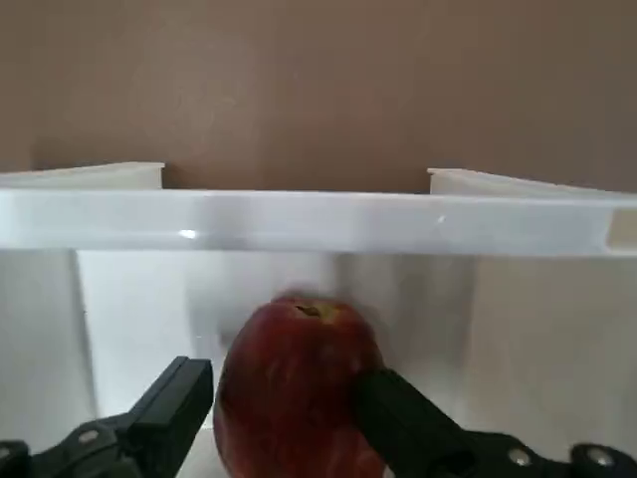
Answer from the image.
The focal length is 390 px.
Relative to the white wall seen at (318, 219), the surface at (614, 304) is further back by 0.04 m.
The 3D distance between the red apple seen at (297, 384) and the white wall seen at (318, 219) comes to 0.07 m.
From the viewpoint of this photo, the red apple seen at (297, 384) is 0.13 m away.
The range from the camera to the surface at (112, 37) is 0.16 m.
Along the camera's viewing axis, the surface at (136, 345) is 0.19 m out.
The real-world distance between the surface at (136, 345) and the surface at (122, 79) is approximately 0.13 m.
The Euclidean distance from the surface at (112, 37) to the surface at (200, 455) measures 0.20 m.
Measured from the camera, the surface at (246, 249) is 0.07 m away.
